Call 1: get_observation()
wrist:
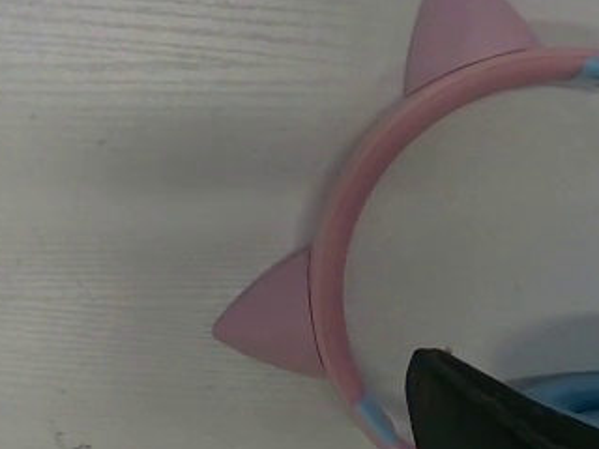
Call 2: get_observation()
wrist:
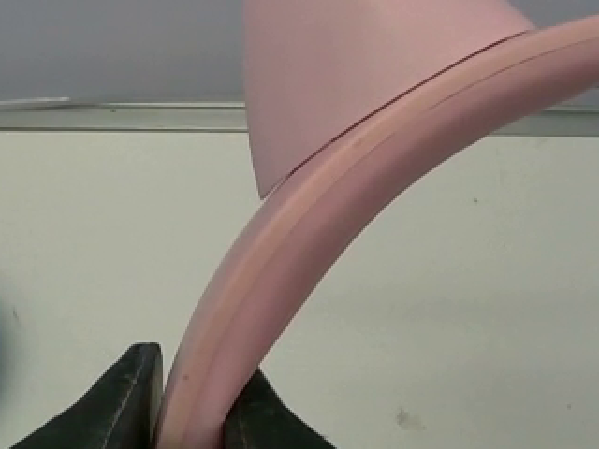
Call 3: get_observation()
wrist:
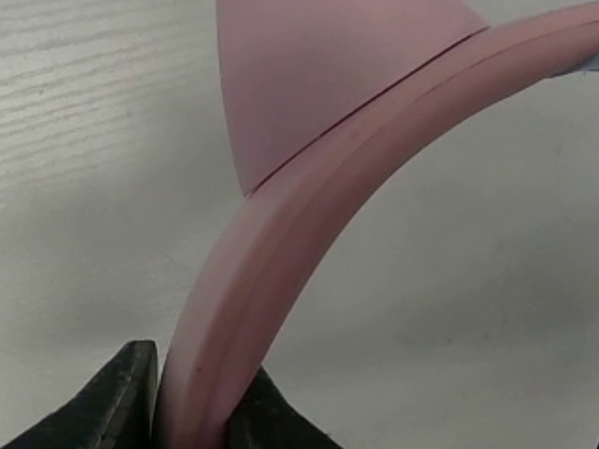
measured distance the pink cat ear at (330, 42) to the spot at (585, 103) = 251 mm
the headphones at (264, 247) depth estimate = 103 mm
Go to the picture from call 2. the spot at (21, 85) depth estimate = 657 mm
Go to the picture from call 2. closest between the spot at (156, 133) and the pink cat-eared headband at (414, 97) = the pink cat-eared headband at (414, 97)
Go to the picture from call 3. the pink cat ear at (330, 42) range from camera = 114 mm
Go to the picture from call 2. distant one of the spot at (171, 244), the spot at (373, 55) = the spot at (171, 244)
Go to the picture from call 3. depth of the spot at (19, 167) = 268 mm
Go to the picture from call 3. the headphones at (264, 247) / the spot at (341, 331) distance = 214 mm
